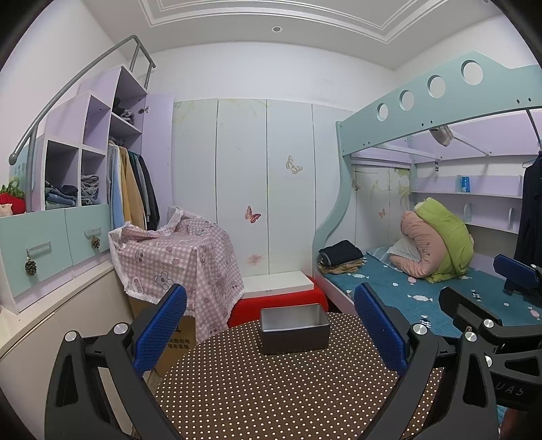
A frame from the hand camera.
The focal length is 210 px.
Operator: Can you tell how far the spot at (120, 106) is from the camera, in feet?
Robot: About 3.8 feet from the camera.
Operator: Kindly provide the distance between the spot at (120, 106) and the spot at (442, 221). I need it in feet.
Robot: I'd say 8.8 feet.
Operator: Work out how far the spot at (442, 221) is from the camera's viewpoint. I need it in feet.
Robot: I'd estimate 3.8 feet.
